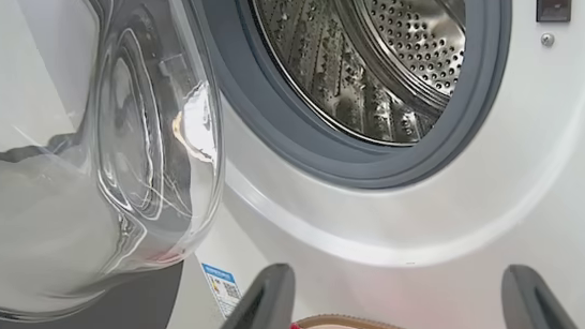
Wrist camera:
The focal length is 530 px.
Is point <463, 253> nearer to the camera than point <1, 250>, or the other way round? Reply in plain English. Closer: point <1, 250>
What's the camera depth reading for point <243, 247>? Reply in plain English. The camera is 27.6 inches from point <243, 247>.
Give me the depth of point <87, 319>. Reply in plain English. That's 15.5 inches.
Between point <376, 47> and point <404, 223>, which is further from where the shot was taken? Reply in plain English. Point <376, 47> is further away.
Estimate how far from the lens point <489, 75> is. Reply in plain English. I'd say 15.6 inches.
